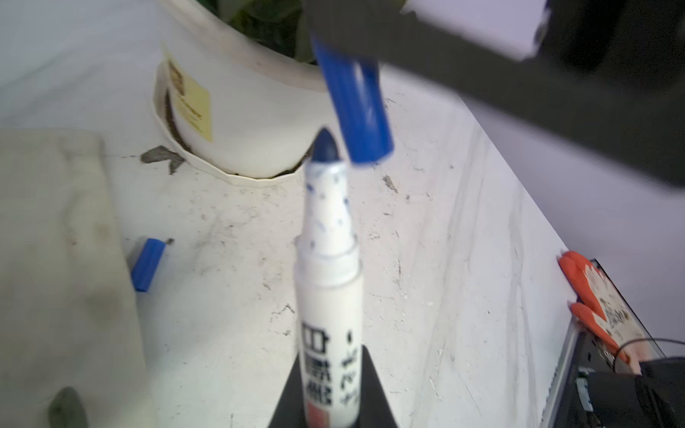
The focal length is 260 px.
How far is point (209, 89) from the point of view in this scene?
15.8cm

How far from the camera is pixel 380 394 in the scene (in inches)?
2.36

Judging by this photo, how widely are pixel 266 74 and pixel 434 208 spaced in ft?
0.99

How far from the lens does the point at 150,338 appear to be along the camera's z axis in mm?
170

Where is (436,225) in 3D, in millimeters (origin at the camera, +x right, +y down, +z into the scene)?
(130, 15, 360)

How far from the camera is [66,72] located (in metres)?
0.21

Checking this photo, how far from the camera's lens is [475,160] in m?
0.49

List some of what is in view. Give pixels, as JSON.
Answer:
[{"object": "blue pen cap", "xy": [357, 109]}, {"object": "white-barrelled marker pen", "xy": [329, 307]}]

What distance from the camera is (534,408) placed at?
1.031 feet

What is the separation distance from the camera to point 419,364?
262mm

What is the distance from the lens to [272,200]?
0.836 ft

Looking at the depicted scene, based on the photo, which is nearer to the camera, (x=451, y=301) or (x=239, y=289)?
(x=239, y=289)

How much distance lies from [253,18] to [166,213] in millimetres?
157

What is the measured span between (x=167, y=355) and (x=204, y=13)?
19.3 centimetres

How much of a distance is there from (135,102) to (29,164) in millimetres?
90

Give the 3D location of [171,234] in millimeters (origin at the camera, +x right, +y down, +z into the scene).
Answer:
(-136, 16, 200)

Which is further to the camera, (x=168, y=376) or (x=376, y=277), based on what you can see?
(x=376, y=277)

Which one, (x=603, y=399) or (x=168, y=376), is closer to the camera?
(x=168, y=376)
